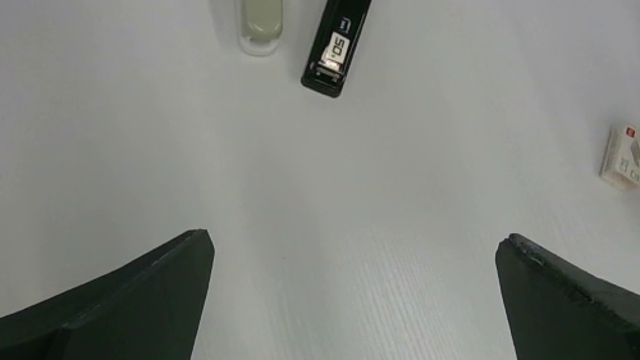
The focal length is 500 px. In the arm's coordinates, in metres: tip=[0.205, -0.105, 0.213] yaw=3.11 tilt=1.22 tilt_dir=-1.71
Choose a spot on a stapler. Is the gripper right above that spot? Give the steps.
Stapler: at (343, 17)
Going straight down, the gripper lands at: (266, 306)
Error right in the image: about 0.037 m
Error up in the image: about 0.199 m
Image right, in the arm's axes = (cos(yaw), sin(yaw)) = (cos(3.11), sin(3.11)) = (-1.000, 0.032)
Image up, in the arm's axes = (-sin(yaw), cos(yaw)) = (-0.032, -1.000)
Move = error right * image right + error up * image up = 0.037 * (-1.000, 0.032) + 0.199 * (-0.032, -1.000) = (-0.043, -0.198) m
Target = tip + move = (0.205, -0.105) + (-0.043, -0.198) = (0.162, -0.303) m
Distance to move = sqrt((-0.043)^2 + (-0.198)^2) = 0.203 m
Lined up (within 0.02 m)? 0.203 >= 0.02, so no
